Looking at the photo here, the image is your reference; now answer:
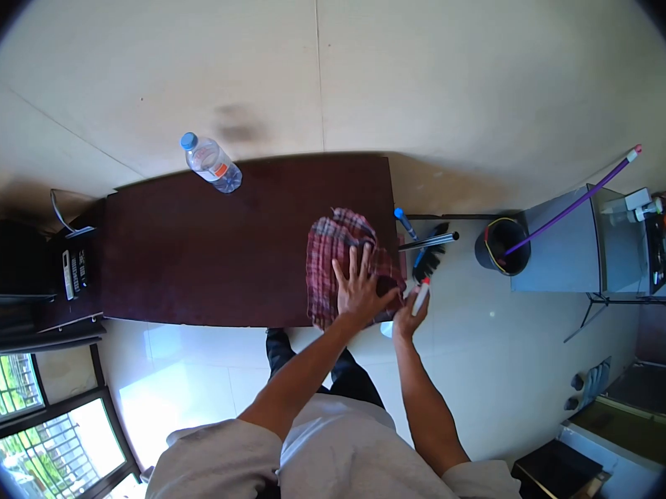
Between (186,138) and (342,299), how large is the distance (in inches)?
17.63

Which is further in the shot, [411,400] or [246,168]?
[246,168]

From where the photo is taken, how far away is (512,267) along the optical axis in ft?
3.89

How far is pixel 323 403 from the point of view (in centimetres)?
48.7

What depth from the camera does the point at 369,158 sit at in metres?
0.60

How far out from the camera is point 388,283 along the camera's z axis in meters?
0.57

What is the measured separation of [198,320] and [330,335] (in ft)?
1.14

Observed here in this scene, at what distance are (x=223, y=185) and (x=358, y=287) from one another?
1.327 ft

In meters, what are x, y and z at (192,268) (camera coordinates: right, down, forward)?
(-0.358, 0.048, 0.585)

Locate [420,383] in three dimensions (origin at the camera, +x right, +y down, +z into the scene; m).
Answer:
(0.169, 0.258, 0.427)

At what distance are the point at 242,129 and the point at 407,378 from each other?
0.61m

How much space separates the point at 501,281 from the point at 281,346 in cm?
127.1

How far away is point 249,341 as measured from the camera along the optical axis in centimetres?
210.1

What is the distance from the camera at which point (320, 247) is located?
572mm

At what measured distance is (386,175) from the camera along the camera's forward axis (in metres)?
0.60

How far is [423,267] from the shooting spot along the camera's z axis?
132.3cm

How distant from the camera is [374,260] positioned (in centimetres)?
55.2

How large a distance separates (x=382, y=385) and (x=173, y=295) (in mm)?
690

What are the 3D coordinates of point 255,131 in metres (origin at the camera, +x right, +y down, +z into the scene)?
(-0.167, -0.254, 0.494)
